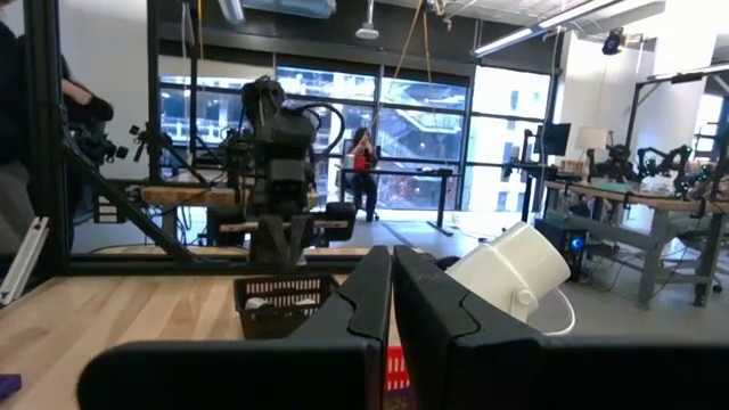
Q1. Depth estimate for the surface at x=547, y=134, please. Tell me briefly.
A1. Depth: 3.64 metres.

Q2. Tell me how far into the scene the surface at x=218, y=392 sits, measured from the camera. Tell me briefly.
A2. It's about 0.03 metres away.

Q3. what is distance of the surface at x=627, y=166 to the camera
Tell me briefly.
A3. Somewhere near 3.32 metres.

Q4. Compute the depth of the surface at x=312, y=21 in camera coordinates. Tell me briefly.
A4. Approximately 4.39 metres.

